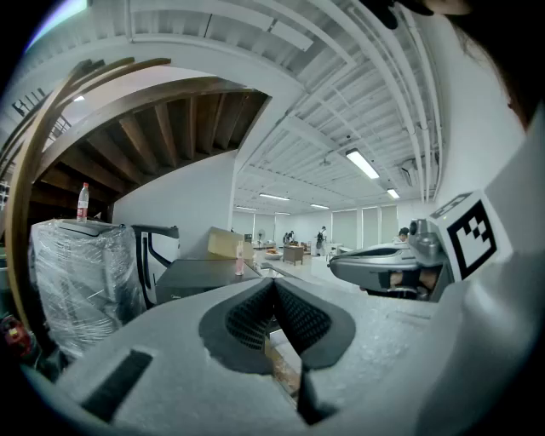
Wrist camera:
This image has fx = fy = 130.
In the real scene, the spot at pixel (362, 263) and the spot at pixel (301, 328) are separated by 0.09 meters, point to point.
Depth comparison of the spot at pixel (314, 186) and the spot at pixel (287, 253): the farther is the spot at pixel (287, 253).
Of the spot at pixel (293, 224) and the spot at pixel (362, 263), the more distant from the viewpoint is the spot at pixel (293, 224).
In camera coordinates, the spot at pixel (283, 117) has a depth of 1.22 meters.
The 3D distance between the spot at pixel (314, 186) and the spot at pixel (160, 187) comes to 3.82 meters.
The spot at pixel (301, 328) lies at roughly 0.07 meters from the camera.
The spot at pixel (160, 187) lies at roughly 1.45 meters from the camera.
